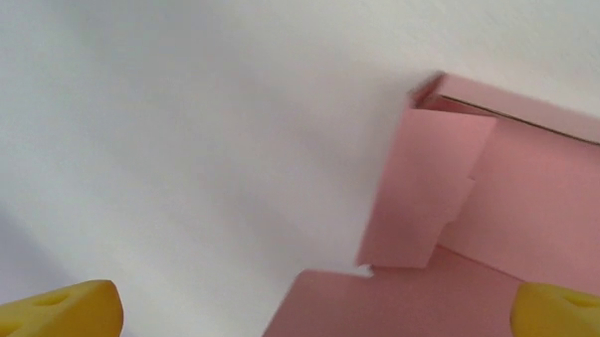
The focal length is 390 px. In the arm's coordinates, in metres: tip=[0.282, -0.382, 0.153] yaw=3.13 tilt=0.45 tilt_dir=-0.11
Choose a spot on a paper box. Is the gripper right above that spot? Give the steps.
Paper box: at (517, 207)
Going straight down, the gripper lands at: (415, 158)
Gap right in the picture ≈ 0.046 m
Gap up in the picture ≈ -0.037 m
Picture right, in the arm's axes = (cos(yaw), sin(yaw)) = (cos(3.13), sin(3.13)) = (-1.000, 0.012)
Picture up, in the arm's axes = (-sin(yaw), cos(yaw)) = (-0.012, -1.000)
Move = gap right * picture right + gap up * picture up = 0.046 * (-1.000, 0.012) + (-0.037) * (-0.012, -1.000) = (-0.046, 0.038) m
Target = tip + move = (0.282, -0.382) + (-0.046, 0.038) = (0.236, -0.344) m
Length of the move = sqrt((-0.046)^2 + 0.038^2) = 0.060 m
Lined up (within 0.02 m)? 0.060 >= 0.02, so no
